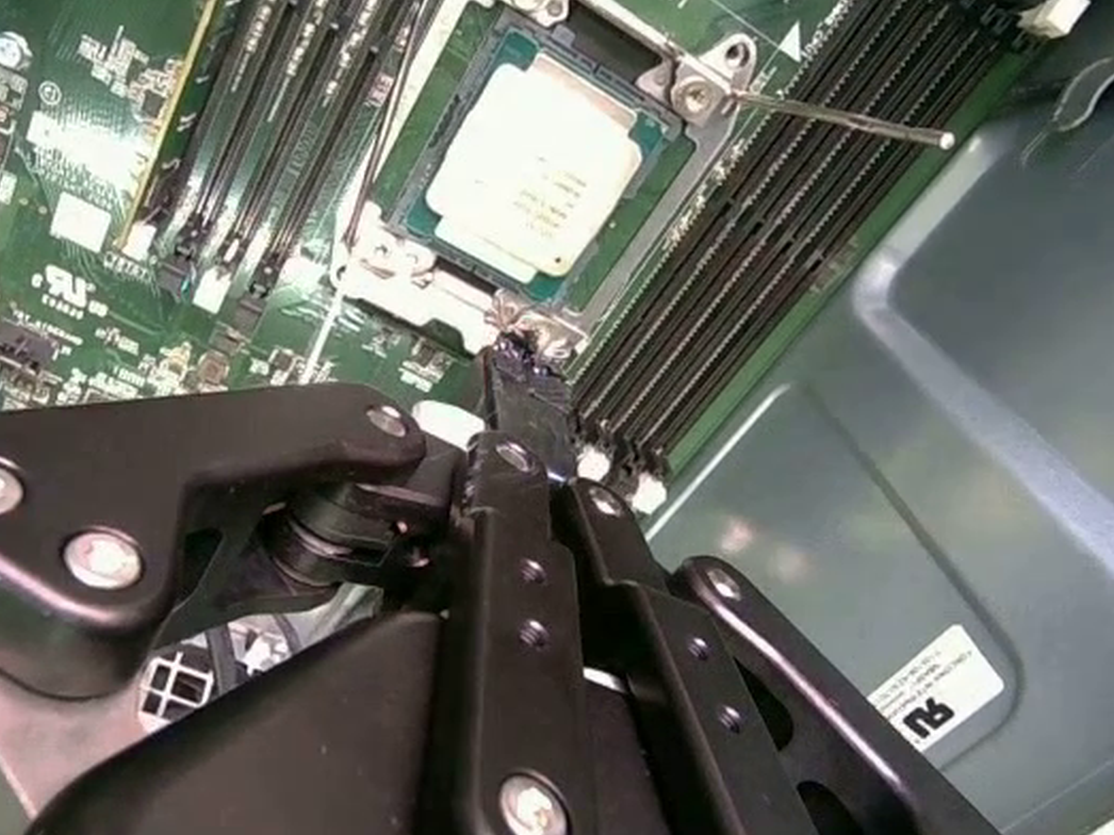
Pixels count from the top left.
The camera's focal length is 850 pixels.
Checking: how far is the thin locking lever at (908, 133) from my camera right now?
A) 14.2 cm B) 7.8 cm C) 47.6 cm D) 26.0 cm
A
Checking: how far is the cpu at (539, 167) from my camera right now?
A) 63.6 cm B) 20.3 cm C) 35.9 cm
B
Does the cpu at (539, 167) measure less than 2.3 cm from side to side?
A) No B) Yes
A
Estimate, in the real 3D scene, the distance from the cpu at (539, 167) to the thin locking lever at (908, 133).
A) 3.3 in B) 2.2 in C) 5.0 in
A
